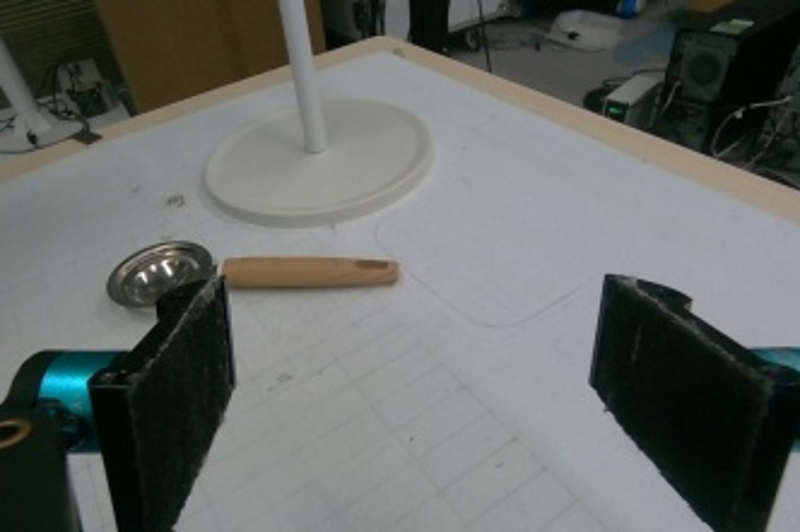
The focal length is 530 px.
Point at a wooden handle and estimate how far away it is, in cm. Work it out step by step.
Pixel: (254, 270)
Opposite edges: (225, 273), (396, 273)
Apparent span = 396 − 225 = 171 px
Real span ≈ 11.5 cm
Depth = focal length × real span / apparent span = 530 × 11.5 / 171 = 35.6 cm
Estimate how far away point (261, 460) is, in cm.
26.7
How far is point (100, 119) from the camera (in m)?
1.98
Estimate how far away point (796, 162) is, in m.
1.41
